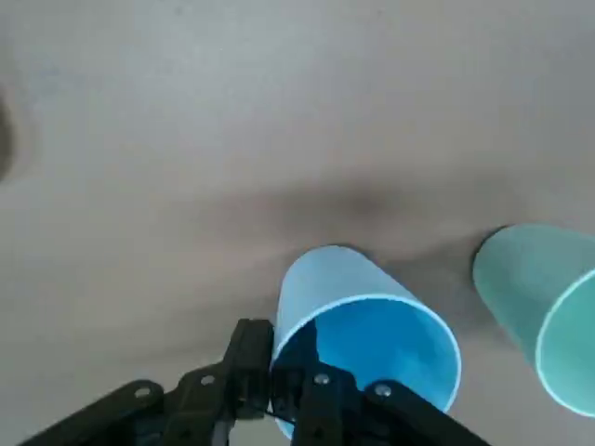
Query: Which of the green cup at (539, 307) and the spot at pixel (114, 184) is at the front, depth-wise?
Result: green cup at (539, 307)
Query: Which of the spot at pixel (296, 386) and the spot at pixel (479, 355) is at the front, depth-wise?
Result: spot at pixel (296, 386)
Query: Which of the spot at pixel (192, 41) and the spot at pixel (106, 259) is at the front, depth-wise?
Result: spot at pixel (192, 41)
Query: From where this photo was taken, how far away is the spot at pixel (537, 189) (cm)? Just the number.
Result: 21.0
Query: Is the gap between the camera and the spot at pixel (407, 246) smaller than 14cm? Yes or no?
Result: No
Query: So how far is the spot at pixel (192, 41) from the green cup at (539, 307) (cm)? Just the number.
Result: 20.6
